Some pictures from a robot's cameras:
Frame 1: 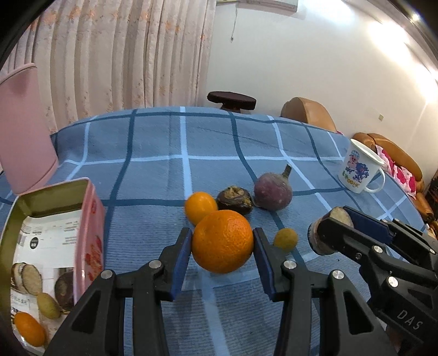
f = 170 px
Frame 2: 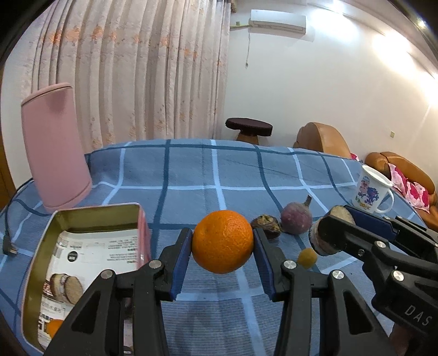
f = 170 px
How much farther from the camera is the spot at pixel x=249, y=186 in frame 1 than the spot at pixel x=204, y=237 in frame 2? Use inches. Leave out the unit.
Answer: 6
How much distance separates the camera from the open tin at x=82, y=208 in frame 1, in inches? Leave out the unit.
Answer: 5
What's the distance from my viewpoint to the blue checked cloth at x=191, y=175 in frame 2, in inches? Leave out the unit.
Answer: 13
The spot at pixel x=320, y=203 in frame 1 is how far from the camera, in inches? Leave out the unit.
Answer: 9
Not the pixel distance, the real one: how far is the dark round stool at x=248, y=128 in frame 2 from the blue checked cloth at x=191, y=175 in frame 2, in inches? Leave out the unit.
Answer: 71
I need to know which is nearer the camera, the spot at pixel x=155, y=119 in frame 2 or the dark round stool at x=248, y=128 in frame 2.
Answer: spot at pixel x=155, y=119 in frame 2
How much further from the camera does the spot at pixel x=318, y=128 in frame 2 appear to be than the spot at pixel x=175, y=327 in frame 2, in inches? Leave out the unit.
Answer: 44
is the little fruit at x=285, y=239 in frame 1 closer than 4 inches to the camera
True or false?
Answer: false
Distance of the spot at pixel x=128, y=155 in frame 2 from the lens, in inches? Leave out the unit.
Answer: 13
